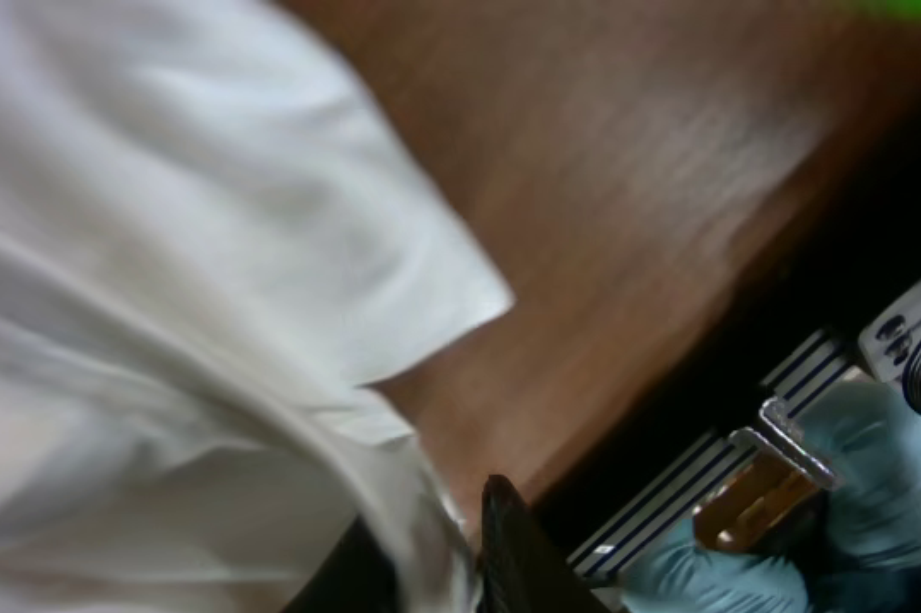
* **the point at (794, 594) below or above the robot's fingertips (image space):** Below.
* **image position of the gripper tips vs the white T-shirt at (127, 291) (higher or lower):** Lower.
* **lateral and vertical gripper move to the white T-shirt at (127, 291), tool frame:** 4.8 cm left, 3.8 cm up.
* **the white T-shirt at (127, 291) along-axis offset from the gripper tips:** 0.5 cm.
